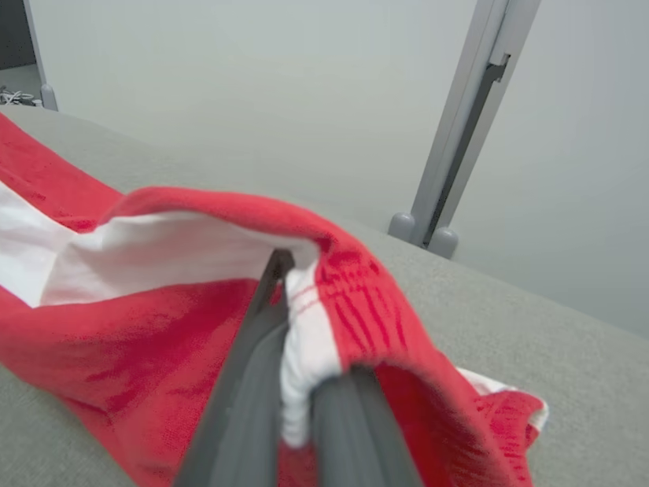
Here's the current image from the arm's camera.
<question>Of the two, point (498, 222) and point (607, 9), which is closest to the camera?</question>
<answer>Point (607, 9).</answer>
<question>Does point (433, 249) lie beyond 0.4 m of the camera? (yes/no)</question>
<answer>Yes.</answer>
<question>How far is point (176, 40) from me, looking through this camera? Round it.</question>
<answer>0.68 m.</answer>
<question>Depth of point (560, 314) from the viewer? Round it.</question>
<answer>0.32 m.</answer>
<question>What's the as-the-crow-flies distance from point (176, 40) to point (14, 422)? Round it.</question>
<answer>0.70 m.</answer>
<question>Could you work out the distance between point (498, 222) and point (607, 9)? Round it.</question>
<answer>0.28 m.</answer>
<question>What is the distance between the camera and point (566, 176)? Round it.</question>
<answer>0.50 m.</answer>
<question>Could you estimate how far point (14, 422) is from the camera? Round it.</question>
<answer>0.17 m.</answer>
